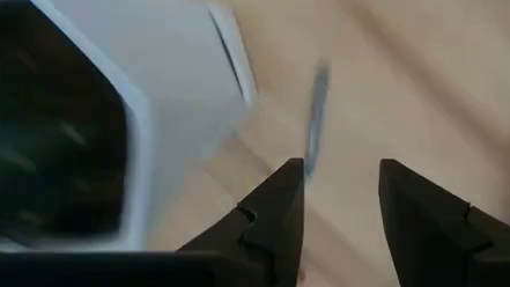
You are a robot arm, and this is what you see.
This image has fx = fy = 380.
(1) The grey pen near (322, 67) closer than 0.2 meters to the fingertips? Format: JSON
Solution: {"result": true}
